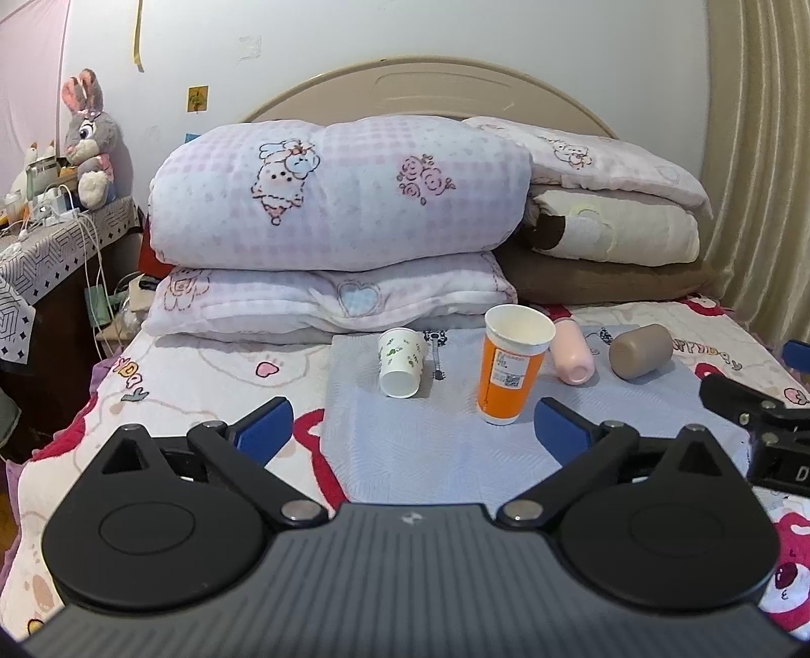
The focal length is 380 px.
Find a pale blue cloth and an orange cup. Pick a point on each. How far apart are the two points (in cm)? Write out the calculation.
Pale blue cloth: at (426, 448), depth: about 42.7 cm
Orange cup: at (519, 336), depth: about 42.4 cm
Offset across the image: about 17.1 cm
Depth offset = 42.7 - 42.4 = 0.3 cm
Straight-line distance = sqrt(offset across the image^2 + depth offset^2) = sqrt(17.1^2 + 0.3^2) = 17.1 cm
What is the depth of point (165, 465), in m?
0.068
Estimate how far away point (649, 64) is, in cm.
94.1
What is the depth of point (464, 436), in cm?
44.4
